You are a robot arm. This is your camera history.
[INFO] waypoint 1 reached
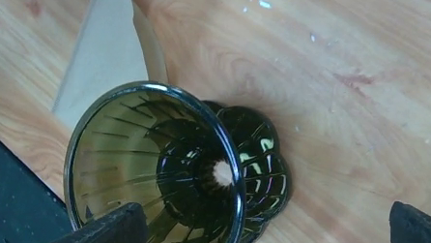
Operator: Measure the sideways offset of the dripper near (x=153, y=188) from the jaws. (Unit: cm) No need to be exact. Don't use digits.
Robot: left by six centimetres
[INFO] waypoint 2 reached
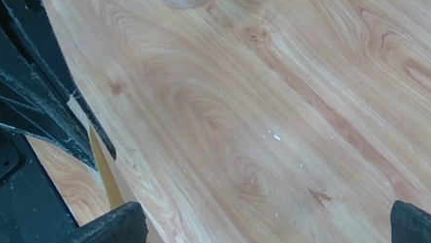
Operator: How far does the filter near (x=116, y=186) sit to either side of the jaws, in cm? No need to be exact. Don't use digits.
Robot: left by seven centimetres
